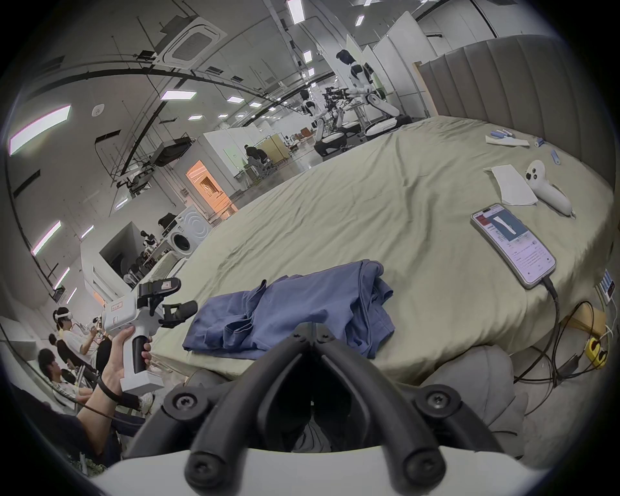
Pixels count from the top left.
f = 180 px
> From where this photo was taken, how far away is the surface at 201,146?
approximately 597.0cm
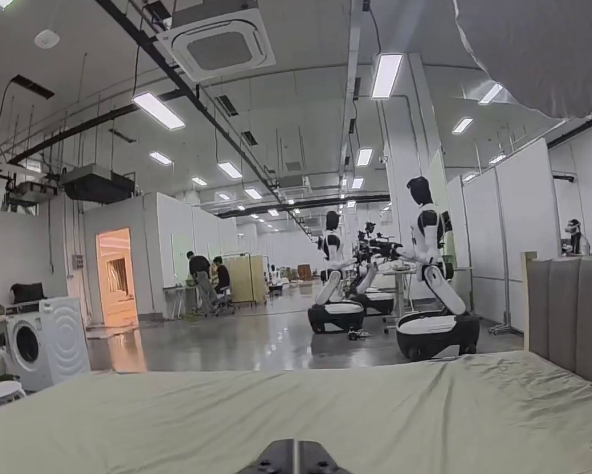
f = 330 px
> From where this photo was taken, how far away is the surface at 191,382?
approximately 105.8cm
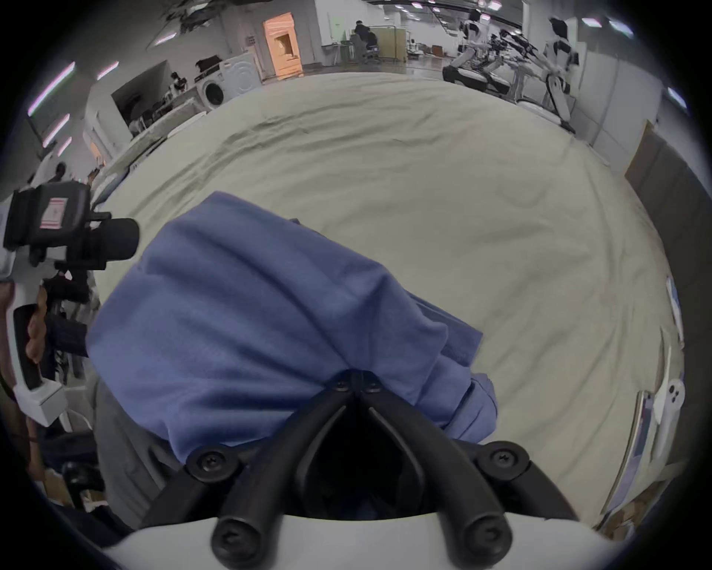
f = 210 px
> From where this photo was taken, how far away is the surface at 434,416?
approximately 9.2cm
